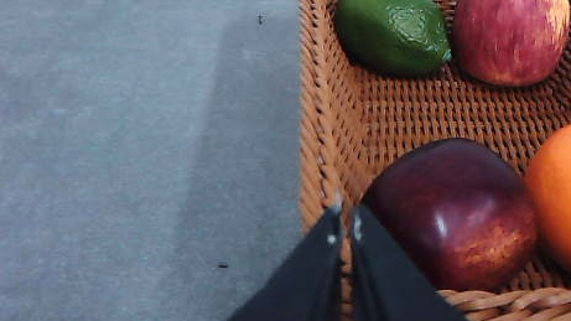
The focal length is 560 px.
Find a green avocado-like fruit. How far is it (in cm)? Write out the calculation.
Pixel: (389, 26)
Edge pixels: (338, 2), (449, 58)
Size in pixels = √((449 − 338)² + (58 − 2)²) = 124 px
Actual size ≈ 8.1 cm
Depth = focal length × actual size ÷ size in pixels = 560 × 8.1 ÷ 124 = 36.6 cm
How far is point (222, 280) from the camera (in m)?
0.251
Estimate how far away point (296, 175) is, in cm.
30.9
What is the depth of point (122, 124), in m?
0.340
